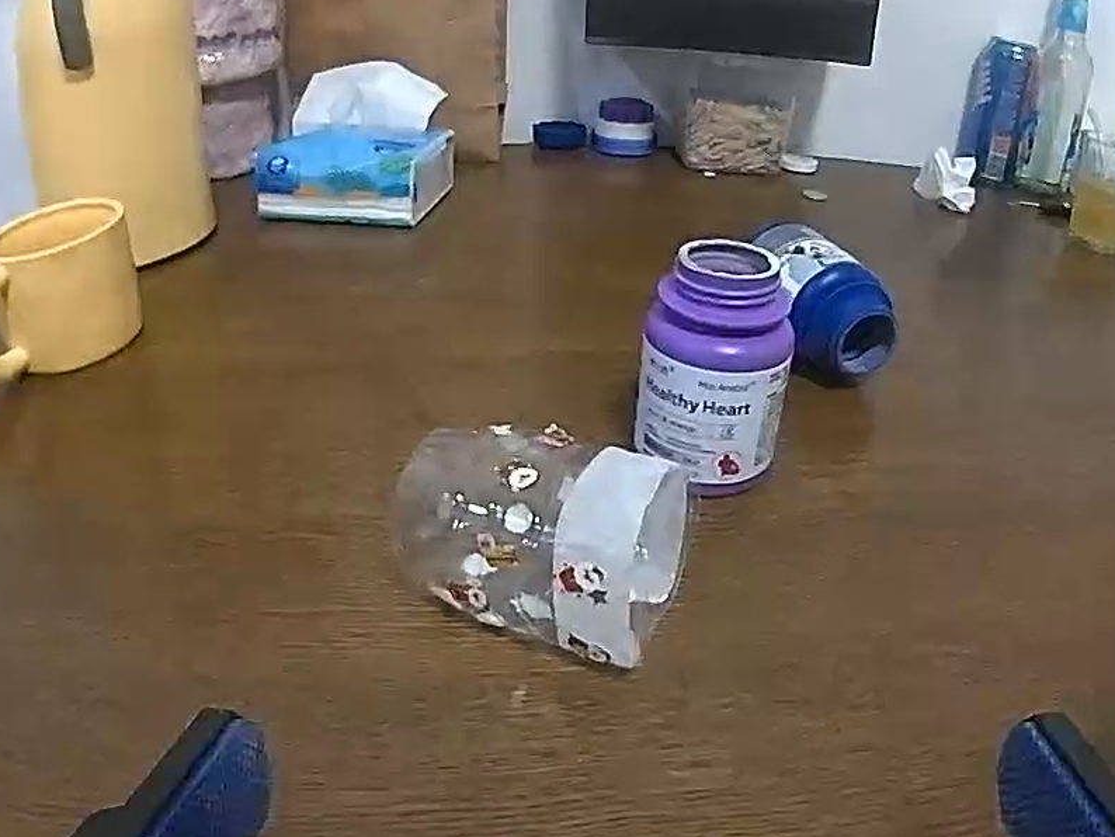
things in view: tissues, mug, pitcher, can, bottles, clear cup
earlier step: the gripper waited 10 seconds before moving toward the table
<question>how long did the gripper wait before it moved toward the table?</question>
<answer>it waited 10 seconds.</answer>
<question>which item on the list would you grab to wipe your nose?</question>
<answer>tissues</answer>
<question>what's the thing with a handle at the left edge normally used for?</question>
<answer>it's normally used for drinking hot drinks like coffee or tea.</answer>
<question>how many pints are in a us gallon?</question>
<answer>eight pints</answer>
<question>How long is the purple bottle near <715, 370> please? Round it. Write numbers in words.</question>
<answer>Eleven centimetres.</answer>
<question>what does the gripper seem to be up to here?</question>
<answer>it looks like it's about to pick up or tidy the items lying on the table.</answer>
